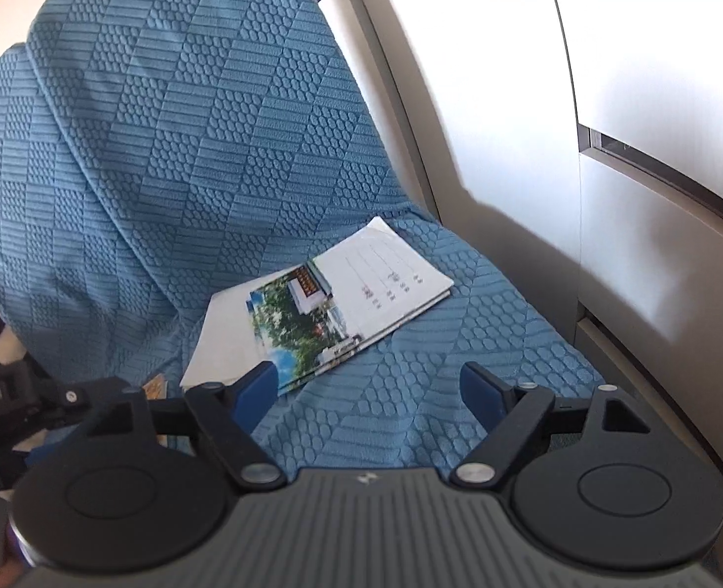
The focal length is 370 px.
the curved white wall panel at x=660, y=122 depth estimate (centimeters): 16.1
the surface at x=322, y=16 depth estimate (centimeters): 32.2
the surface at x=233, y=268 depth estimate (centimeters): 42.5
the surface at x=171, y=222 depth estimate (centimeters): 36.7
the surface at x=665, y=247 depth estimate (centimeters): 20.3
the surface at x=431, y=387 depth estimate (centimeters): 25.8
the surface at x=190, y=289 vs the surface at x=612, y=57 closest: surface at x=612, y=57
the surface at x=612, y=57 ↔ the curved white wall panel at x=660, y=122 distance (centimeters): 5.4
